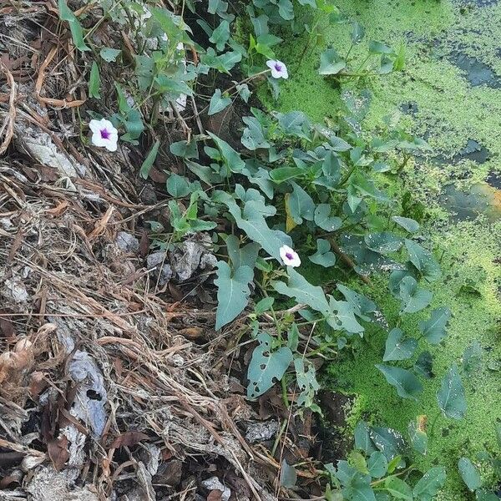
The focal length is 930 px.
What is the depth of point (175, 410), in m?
1.604
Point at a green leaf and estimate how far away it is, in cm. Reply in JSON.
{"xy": [231, 292], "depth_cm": 168.7}
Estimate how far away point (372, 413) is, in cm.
178.6
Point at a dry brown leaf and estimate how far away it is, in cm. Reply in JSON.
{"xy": [129, 439], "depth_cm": 152.4}
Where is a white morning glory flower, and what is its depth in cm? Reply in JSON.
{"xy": [103, 134], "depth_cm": 175.2}
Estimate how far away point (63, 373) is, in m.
1.485
